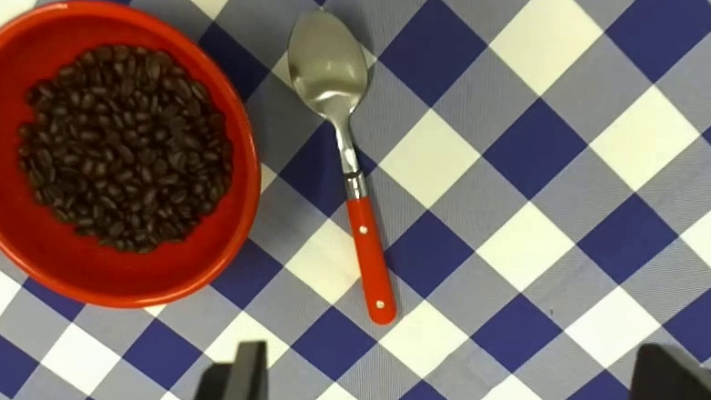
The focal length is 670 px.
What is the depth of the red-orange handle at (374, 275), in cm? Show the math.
Physical size ≈ 8.1 cm
Edge pixels: (357, 199), (385, 324)
Size in the image = √((385 − 357)² + (324 − 199)²) = 128 px
Distance = focal length × physical size ÷ size in the image = 670 × 8.1 ÷ 128 = 42.4 cm
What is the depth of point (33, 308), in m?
0.45
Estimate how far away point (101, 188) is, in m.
0.39
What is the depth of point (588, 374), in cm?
43.1
